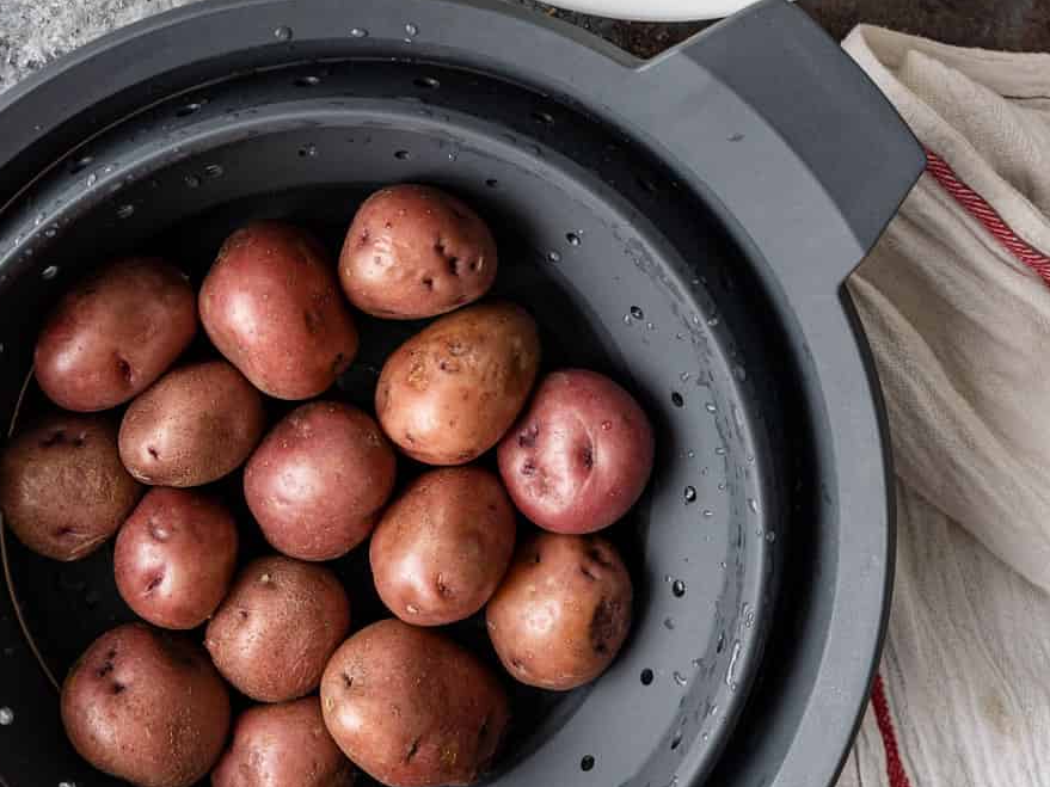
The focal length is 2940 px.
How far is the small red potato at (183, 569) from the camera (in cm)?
76.5
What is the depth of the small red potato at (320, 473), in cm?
76.3
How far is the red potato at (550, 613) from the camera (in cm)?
75.3
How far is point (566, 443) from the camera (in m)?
0.75
